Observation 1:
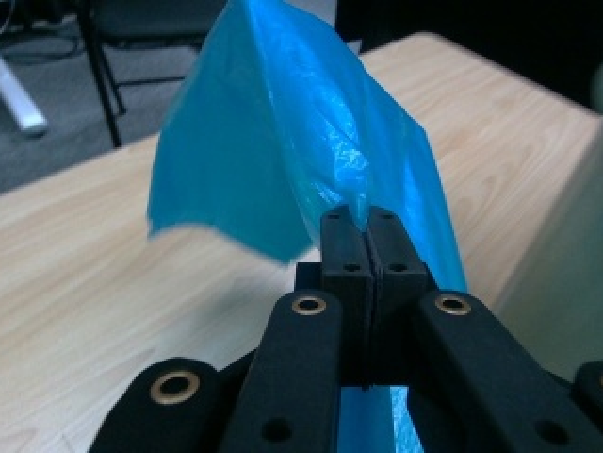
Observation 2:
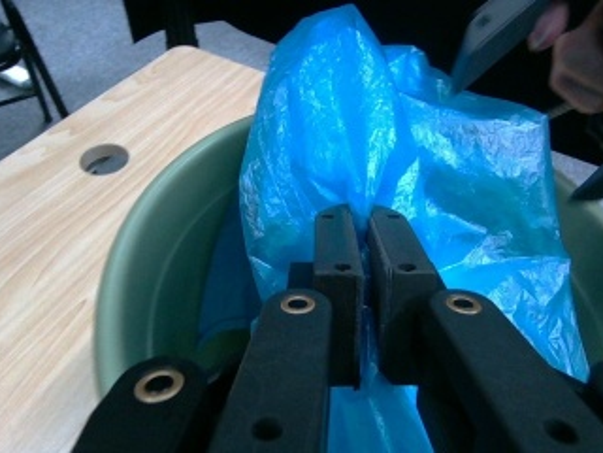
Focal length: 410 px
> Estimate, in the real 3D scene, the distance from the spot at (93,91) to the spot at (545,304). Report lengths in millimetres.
~1711 millimeters.
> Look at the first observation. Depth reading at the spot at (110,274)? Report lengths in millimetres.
~302 millimeters.
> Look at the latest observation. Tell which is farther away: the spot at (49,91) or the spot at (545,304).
The spot at (49,91).
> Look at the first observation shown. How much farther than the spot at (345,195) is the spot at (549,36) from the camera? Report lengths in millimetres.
~972 millimeters.
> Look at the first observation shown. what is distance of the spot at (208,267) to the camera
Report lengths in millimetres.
~312 millimeters.
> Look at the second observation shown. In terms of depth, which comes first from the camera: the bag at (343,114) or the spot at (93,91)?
The bag at (343,114).
